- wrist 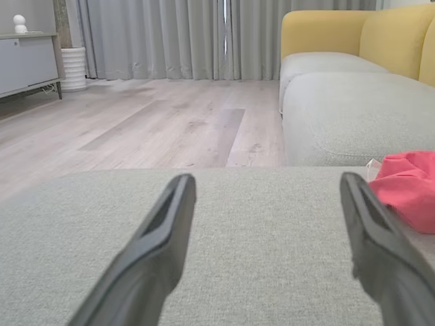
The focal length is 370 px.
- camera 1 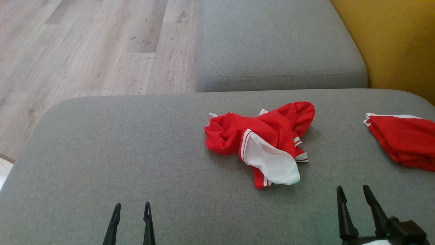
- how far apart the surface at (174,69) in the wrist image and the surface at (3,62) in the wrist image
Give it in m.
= 1.8
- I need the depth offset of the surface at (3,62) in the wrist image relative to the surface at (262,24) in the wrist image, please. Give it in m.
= -1.2
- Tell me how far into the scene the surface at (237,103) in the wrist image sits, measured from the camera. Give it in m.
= 2.7
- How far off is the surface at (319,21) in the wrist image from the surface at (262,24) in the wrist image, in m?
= 1.0
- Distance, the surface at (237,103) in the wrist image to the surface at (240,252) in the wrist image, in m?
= 2.4
